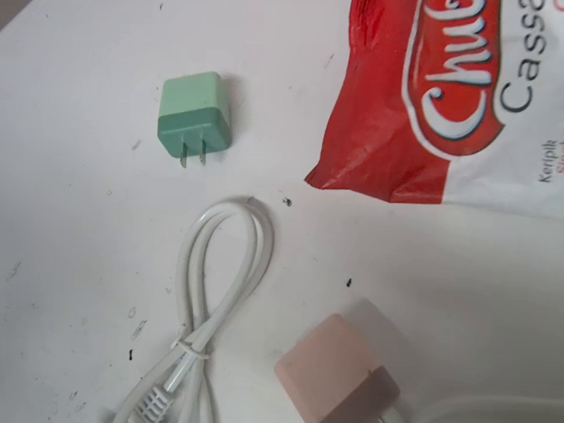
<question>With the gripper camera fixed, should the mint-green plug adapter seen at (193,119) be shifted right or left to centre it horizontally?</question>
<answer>right</answer>
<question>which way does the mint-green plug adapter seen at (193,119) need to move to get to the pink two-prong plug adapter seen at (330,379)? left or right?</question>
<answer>right</answer>
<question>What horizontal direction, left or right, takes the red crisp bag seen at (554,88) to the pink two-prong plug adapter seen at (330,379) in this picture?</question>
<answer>left</answer>
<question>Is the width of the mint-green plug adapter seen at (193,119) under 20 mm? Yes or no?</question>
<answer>no</answer>
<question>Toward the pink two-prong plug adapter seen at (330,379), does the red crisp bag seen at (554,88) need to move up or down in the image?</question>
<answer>down</answer>
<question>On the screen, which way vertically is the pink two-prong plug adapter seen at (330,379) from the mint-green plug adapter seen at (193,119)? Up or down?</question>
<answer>down</answer>
